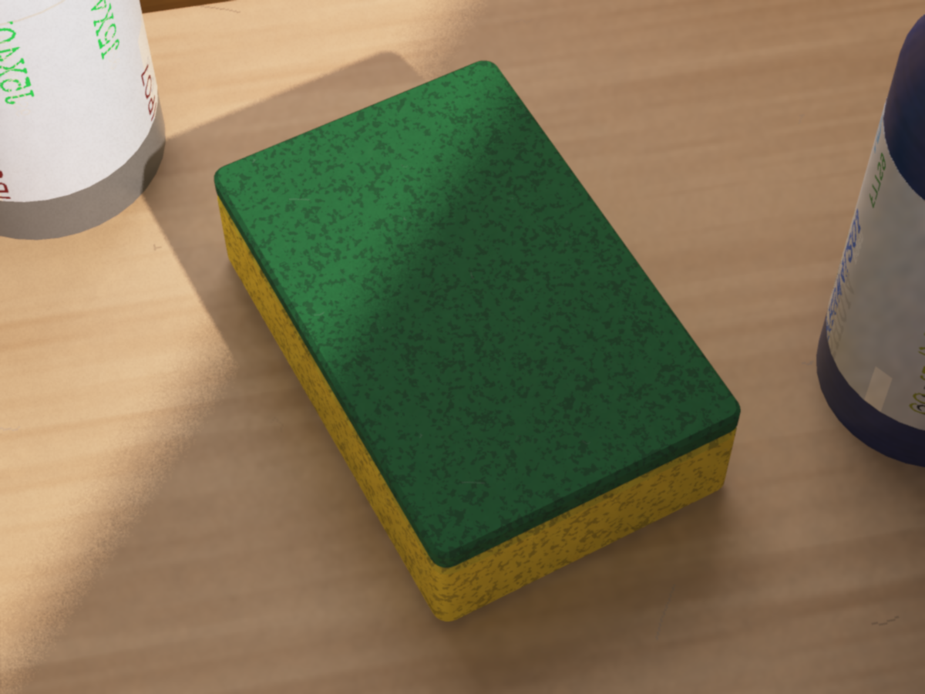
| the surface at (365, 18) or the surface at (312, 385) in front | surface at (312, 385) |
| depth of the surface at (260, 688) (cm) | 39.0 |
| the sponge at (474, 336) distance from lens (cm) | 39.8 |
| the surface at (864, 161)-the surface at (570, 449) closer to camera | surface at (570, 449) |
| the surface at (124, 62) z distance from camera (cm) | 42.4 |
